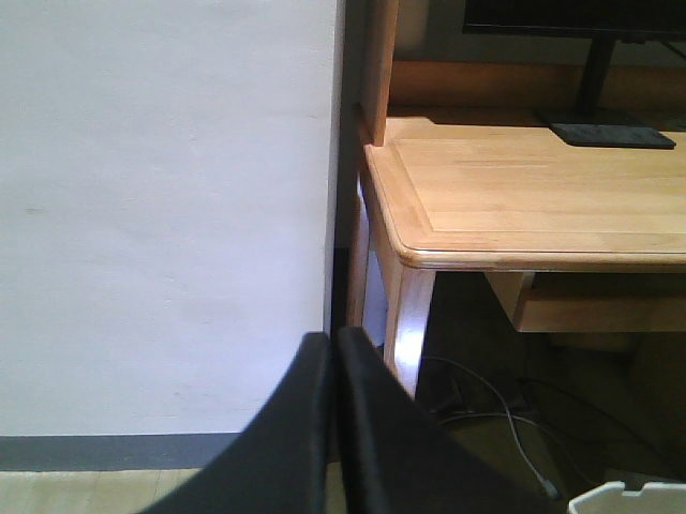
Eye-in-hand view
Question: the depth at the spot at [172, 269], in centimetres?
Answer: It's about 87.4 cm away.

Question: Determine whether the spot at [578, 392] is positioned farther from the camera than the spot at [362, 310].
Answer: Yep

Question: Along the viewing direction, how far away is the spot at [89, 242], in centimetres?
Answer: 84.1 cm from the camera.

